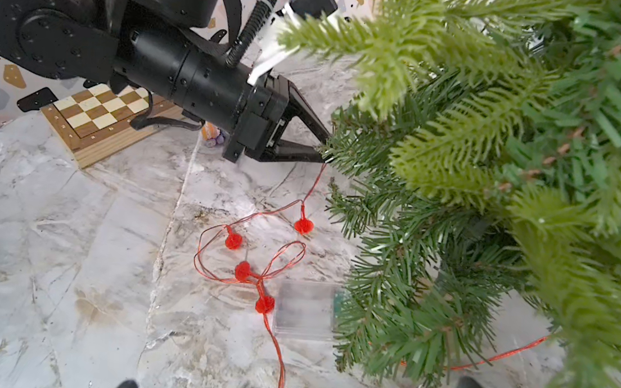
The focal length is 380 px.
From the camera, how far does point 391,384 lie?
13.86 inches

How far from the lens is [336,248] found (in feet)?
1.454

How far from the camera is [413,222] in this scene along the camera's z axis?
0.233m

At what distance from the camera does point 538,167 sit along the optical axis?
127 mm

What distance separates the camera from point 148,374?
0.344m

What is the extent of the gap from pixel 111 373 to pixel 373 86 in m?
0.363

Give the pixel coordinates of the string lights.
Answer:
(262, 304)

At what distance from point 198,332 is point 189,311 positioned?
0.023m

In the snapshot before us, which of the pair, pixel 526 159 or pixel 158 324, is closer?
pixel 526 159

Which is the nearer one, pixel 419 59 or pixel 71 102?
pixel 419 59

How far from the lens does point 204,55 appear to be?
300mm

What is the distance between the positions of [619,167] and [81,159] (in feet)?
1.792

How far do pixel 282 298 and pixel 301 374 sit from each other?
7.3cm

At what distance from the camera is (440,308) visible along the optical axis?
20.1 centimetres

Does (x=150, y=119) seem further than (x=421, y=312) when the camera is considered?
Yes

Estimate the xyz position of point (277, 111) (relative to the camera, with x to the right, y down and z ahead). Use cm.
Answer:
(-2.7, -6.2, 30.1)

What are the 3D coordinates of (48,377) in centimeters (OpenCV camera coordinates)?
(-23.7, 15.4, 33.8)

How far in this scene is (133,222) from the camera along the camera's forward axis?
1.472ft
